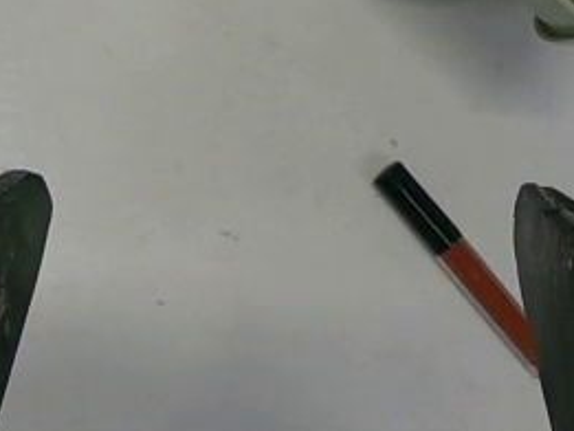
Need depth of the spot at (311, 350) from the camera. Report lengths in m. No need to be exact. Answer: 0.32 m, roughly.
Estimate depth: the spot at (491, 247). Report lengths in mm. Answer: That's 353 mm.
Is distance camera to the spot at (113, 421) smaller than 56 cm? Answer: Yep
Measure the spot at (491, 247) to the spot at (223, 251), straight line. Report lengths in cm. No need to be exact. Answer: approx 11 cm
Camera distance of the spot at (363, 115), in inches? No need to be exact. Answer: Somewhere near 13 in.
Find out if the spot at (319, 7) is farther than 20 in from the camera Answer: Nope
